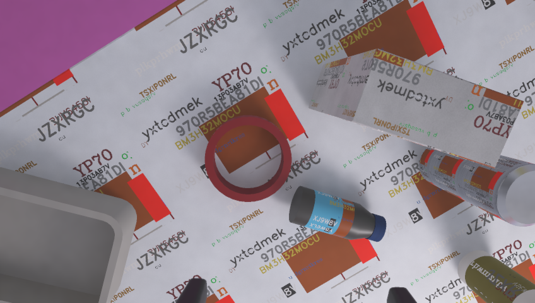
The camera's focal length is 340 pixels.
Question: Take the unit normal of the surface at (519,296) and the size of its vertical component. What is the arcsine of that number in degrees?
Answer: 1 deg

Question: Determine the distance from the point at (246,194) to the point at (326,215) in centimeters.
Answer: 9 cm

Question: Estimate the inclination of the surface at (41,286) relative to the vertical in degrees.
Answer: 2 deg

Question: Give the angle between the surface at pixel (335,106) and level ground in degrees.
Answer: 90 deg

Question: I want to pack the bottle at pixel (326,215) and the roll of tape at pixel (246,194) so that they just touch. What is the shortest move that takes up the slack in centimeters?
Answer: 2 cm

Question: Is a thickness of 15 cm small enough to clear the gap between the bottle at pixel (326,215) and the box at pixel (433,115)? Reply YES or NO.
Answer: NO

